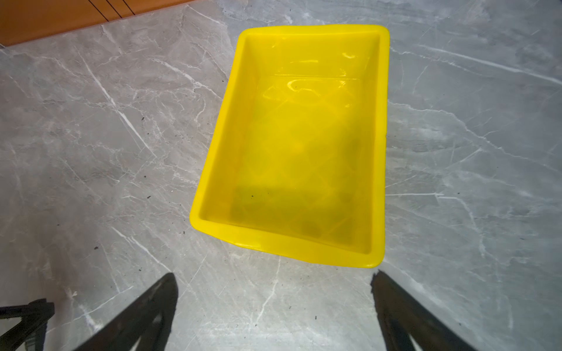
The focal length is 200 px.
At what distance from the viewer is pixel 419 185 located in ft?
0.769

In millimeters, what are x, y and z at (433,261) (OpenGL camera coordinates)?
(169, -88, -211)

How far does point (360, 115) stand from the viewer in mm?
267

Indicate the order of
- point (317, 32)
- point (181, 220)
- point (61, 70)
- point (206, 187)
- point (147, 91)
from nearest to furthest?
point (206, 187) < point (317, 32) < point (181, 220) < point (147, 91) < point (61, 70)

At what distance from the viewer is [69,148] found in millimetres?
359

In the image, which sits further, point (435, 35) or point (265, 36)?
point (435, 35)

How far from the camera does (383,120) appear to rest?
18.8cm

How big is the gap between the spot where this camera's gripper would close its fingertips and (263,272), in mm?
157

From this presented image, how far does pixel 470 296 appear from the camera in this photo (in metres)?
0.197

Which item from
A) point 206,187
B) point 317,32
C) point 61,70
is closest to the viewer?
point 206,187

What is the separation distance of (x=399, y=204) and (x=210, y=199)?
218 millimetres

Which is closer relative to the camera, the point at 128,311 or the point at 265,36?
the point at 128,311

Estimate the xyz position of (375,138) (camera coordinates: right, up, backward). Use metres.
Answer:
(0.094, 0.031, -0.186)

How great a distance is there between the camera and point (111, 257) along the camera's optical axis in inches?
11.05

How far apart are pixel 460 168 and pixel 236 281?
0.296 m

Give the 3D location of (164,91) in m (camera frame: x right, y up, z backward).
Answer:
(-0.201, 0.138, -0.355)

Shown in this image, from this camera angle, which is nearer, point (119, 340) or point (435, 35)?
point (119, 340)

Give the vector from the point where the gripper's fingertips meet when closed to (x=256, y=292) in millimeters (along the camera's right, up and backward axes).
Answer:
(-24, -82, -139)

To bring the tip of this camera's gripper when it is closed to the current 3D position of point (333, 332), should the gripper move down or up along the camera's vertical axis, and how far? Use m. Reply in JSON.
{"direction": "down", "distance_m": 0.108}

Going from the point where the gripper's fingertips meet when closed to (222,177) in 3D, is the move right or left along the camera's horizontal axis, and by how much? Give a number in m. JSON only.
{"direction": "left", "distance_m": 0.064}

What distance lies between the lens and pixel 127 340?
0.214ft

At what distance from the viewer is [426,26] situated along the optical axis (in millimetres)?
295

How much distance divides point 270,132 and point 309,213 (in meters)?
0.120

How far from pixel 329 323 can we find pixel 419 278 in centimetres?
10.6

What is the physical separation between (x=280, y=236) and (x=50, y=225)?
0.395m

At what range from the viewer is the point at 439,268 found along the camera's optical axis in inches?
8.19

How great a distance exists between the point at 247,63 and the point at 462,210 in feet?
1.002
